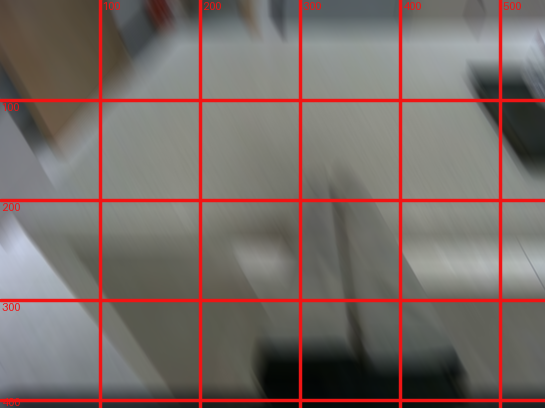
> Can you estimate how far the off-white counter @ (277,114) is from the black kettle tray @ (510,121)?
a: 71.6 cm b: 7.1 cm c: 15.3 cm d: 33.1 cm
d: 33.1 cm
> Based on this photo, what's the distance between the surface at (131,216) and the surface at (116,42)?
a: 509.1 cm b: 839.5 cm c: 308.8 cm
c: 308.8 cm
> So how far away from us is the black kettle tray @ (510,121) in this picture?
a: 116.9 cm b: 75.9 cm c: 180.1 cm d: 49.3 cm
d: 49.3 cm
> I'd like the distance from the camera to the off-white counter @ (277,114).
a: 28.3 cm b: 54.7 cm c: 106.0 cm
b: 54.7 cm
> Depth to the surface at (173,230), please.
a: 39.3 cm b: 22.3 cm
a: 39.3 cm
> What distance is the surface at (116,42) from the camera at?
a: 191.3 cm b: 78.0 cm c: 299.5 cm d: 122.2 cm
c: 299.5 cm
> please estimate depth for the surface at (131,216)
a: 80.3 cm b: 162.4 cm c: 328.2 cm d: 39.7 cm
d: 39.7 cm
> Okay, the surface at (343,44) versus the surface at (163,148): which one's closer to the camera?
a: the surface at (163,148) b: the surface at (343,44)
a: the surface at (163,148)
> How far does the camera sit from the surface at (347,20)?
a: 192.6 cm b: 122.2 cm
a: 192.6 cm
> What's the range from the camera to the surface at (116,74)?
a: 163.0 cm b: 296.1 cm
b: 296.1 cm
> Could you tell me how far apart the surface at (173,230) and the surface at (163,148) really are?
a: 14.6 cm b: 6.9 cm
a: 14.6 cm
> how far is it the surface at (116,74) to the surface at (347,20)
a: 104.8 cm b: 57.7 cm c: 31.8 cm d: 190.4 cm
d: 190.4 cm
